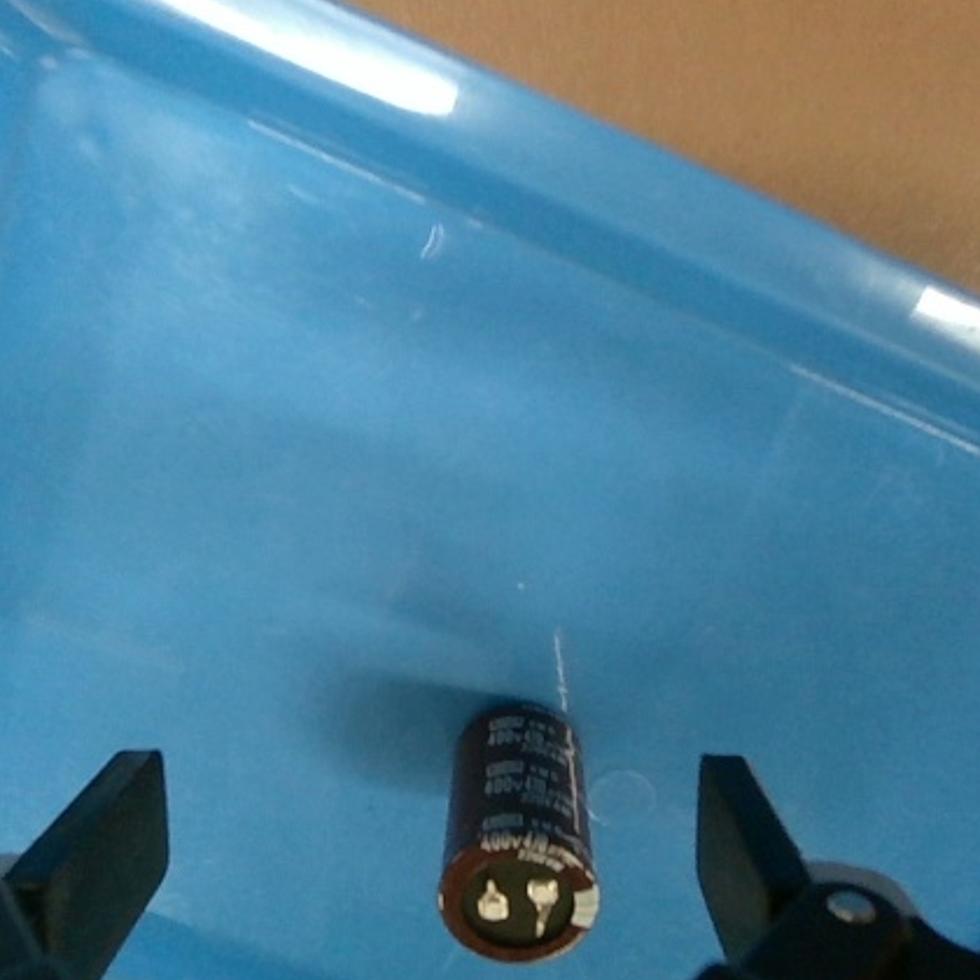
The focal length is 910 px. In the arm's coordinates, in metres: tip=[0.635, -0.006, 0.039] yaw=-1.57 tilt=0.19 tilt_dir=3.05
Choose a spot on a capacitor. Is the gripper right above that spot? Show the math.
Capacitor: pixel (523, 831)
Where the gripper would land: (446, 682)
Error right in the picture: about 0.017 m
Error up in the picture: about -0.007 m
Picture right, in the arm's axes = (cos(yaw), sin(yaw)) = (cos(-1.57), sin(-1.57)) = (0.001, -1.000)
Picture up, in the arm's axes = (-sin(yaw), cos(yaw)) = (1.000, 0.001)
Move = error right * picture right + error up * picture up = 0.017 * (0.001, -1.000) + (-0.007) * (1.000, 0.001) = (-0.007, -0.017) m
Target = tip + move = (0.635, -0.006) + (-0.007, -0.017) = (0.628, -0.023) m
Length of the move = sqrt((-0.007)^2 + (-0.017)^2) = 0.018 m
Lined up (within 0.02 m)? 0.018 < 0.02, so yes
